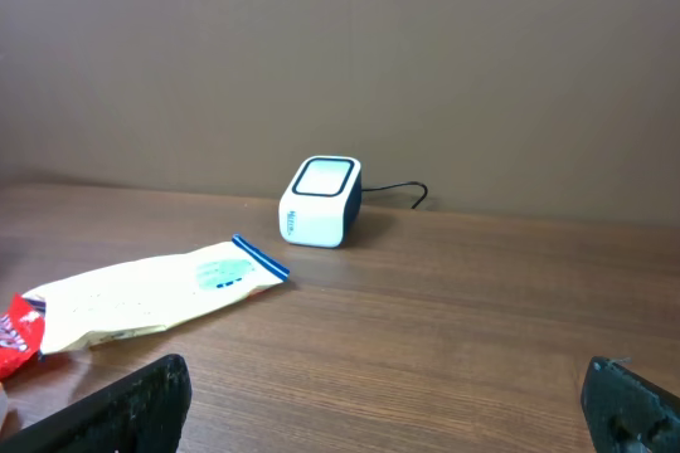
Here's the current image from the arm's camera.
I'd like the distance from the camera to the red snack bag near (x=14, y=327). I need it in centimeters. Answer in JSON.

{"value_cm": 36}

How big is the sideways gap from the hand to the red snack bag, and which way, in centimeters? Answer in JSON. Positive means right.

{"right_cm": -33}

